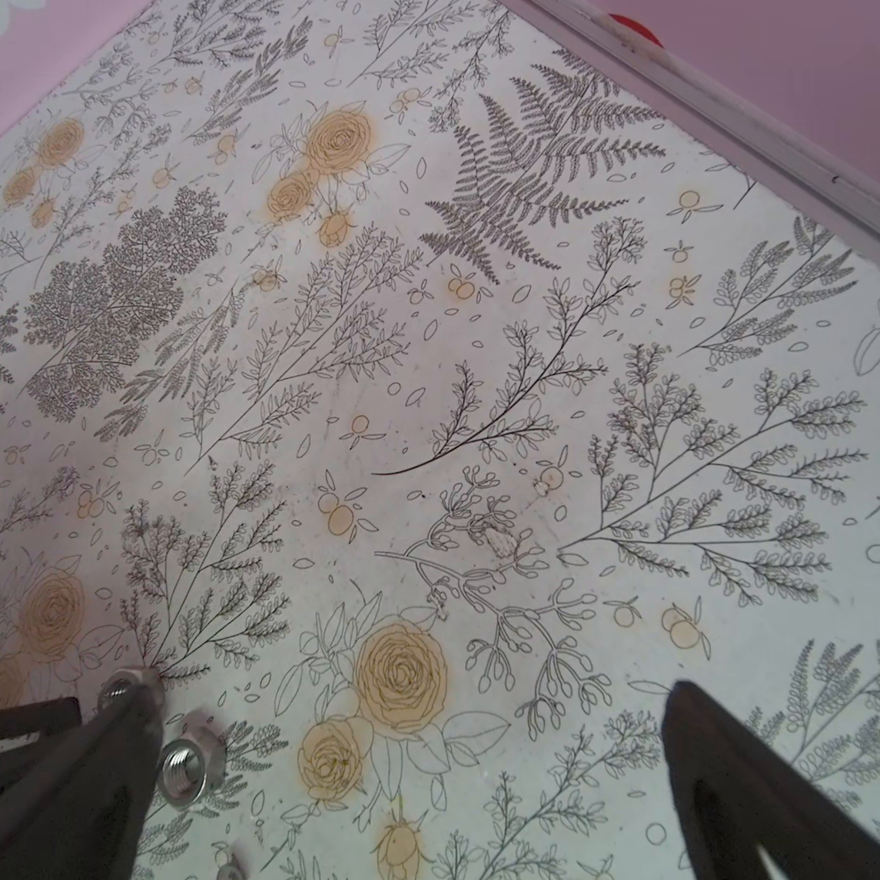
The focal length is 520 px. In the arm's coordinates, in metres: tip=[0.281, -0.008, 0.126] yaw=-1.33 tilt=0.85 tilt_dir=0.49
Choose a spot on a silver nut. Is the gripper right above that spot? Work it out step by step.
Silver nut: pixel (192, 761)
Where the gripper would land: (493, 673)
Offset right in the picture ≈ -0.129 m
Offset up in the picture ≈ -0.036 m
Picture right, in the arm's axes = (cos(yaw), sin(yaw)) = (cos(-1.33), sin(-1.33)) = (0.238, -0.971)
Picture up, in the arm's axes = (-sin(yaw), cos(yaw)) = (0.971, 0.238)
Move = offset right × picture right + offset up × picture up = -0.129 × (0.238, -0.971) + (-0.036) × (0.971, 0.238) = (-0.066, 0.117) m
Goal = tip + move = (0.281, -0.008) + (-0.066, 0.117) = (0.215, 0.109) m
Length of the move = √((-0.066)² + 0.117²) = 0.134 m
Lined up (within 0.02 m)? 0.134 ≥ 0.02, so no
